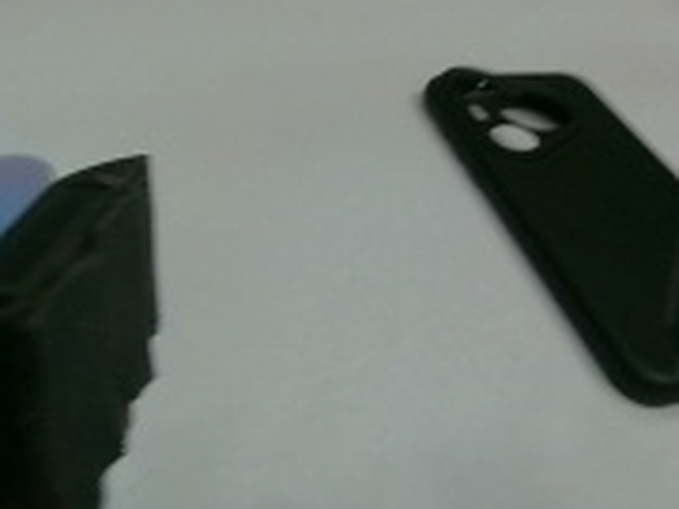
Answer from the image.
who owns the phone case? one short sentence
I can't tell who owns it from the photo.

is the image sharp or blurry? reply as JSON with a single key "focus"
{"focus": "blurry"}

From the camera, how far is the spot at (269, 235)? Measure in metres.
0.26

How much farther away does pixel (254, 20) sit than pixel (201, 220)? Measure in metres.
0.11

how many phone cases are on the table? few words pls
Just one

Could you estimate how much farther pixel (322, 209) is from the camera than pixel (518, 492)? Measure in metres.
0.07

